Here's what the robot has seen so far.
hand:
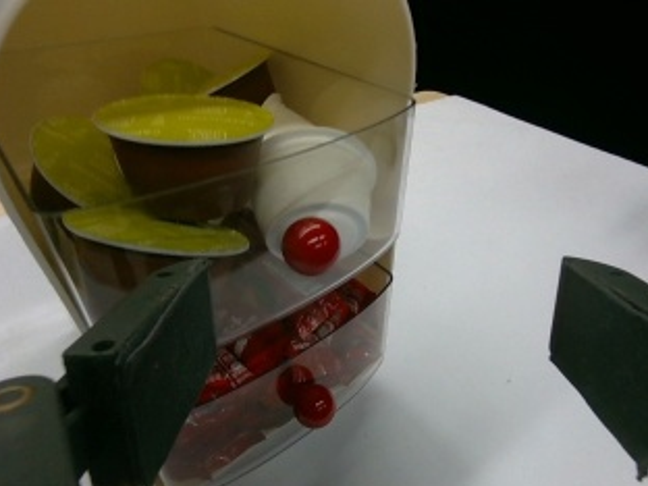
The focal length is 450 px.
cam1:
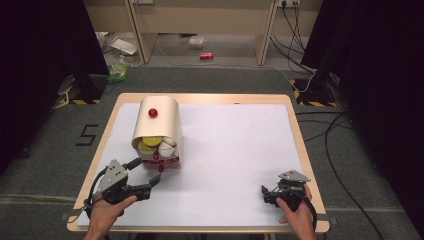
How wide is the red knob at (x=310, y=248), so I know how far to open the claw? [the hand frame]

Probably around 0.017m.

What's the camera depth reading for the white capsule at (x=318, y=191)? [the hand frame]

Its depth is about 0.146m.

